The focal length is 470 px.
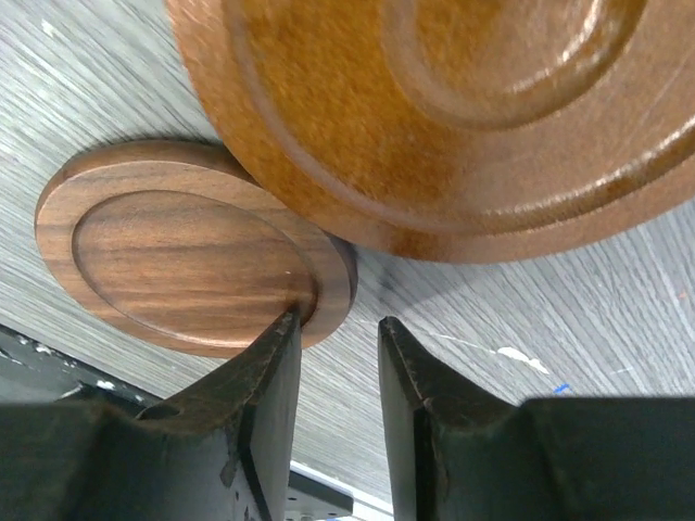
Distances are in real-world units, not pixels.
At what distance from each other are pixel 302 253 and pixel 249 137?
42mm

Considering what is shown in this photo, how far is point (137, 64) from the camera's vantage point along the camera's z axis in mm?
94

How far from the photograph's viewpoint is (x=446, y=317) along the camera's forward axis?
0.506 feet

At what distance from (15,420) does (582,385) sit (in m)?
0.194

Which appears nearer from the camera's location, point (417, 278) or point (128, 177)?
point (128, 177)

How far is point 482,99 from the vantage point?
87 mm

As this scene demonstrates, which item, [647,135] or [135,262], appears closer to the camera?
[647,135]

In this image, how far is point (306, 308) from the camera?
0.477 feet

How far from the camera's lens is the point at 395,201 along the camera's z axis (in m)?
0.103

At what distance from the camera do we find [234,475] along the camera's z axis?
2.39 inches

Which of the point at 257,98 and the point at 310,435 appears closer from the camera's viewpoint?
the point at 257,98

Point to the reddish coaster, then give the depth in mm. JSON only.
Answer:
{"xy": [501, 119], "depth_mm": 89}

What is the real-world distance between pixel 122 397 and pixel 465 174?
192 mm

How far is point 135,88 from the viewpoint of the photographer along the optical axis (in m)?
0.099

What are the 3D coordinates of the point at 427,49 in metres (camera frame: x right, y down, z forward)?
(0.014, -0.036, 0.081)

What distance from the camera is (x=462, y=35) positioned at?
0.260 ft

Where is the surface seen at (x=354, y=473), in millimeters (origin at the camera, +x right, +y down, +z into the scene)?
(4, 129, 282)

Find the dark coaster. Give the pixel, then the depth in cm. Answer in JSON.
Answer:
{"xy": [186, 255], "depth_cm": 12.9}

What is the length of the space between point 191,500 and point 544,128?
3.33 inches
